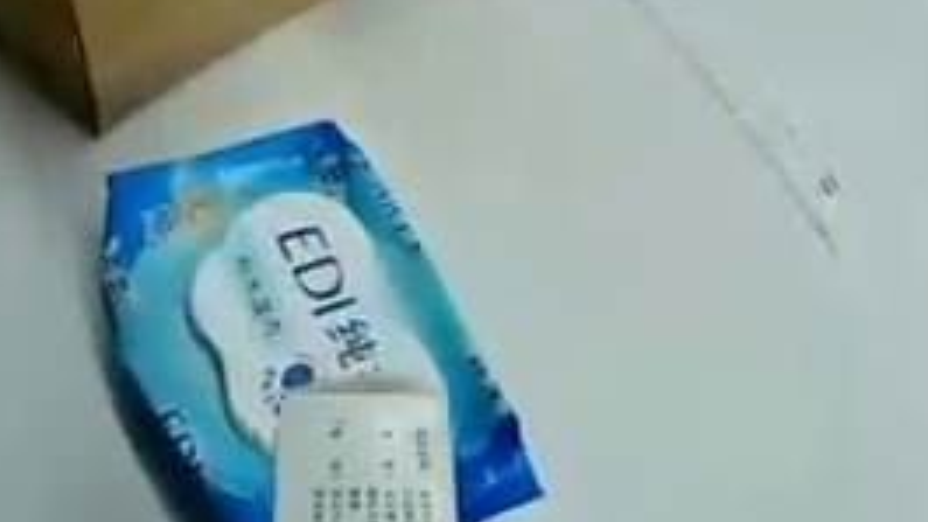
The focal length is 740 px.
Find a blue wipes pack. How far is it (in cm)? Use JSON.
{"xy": [267, 268], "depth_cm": 26.1}
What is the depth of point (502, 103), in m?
0.367
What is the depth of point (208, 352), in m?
0.249
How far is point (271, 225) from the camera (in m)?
0.269
